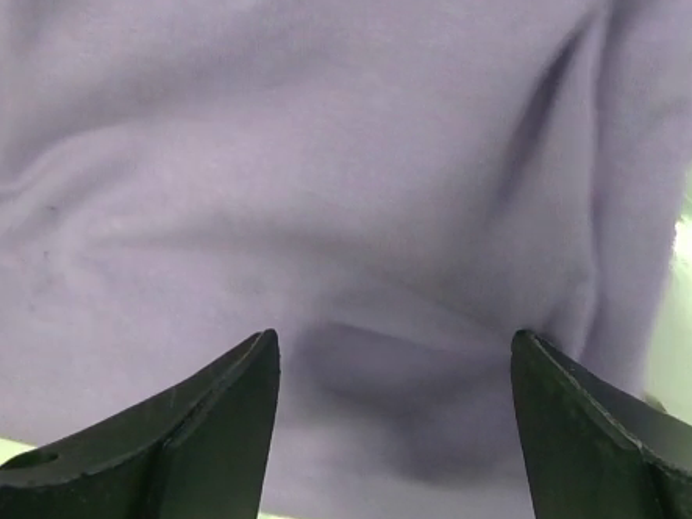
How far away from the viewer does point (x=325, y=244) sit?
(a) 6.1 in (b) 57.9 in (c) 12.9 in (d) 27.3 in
(a)
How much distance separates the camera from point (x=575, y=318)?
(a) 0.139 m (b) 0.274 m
(a)
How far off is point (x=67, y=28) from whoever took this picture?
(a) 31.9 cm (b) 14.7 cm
(b)
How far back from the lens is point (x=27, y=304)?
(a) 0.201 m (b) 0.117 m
(a)
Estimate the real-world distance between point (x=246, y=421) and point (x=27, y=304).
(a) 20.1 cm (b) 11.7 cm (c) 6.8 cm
(b)
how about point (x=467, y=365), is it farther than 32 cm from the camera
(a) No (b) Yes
(a)
